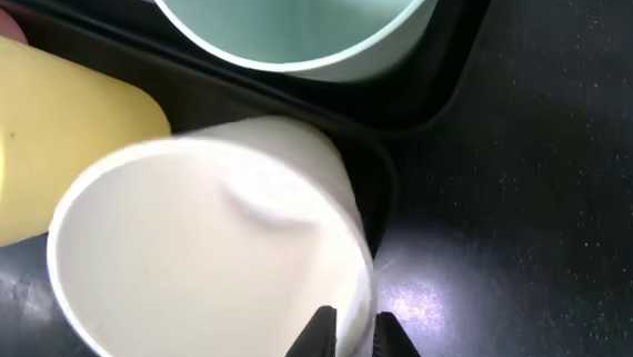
Q: Where do I need to move, side to side and up and down, to be pointing at the green cup at column 290, row 21? Roughly is fine.
A: left: 0.03 m / up: 0.07 m
Q: how much do i slide the jaws over and up or down so they're lined up on the yellow cup at column 66, row 131
Roughly is fine.
A: left: 0.09 m / up: 0.04 m
Q: Suppose you drive the end effector forward by 0.06 m. Would you still come up short of the yellow cup at column 66, row 131?
A: no
Q: How far ahead of the fingertips, in the direction they point, is the black tray at column 428, row 104? Roughly is fine.
A: 0.09 m
Q: Measure the gap from the fingertips to the white cup at column 201, row 253. Roughly is fine.
A: 0.06 m
Q: How far is the black tray at column 428, row 104 displaced vertically from the end effector's aim, in the end effector frame? Roughly is fine.
A: up: 0.04 m
Q: Is the black tray at column 428, row 104 left or right of the robot hand?
A: right
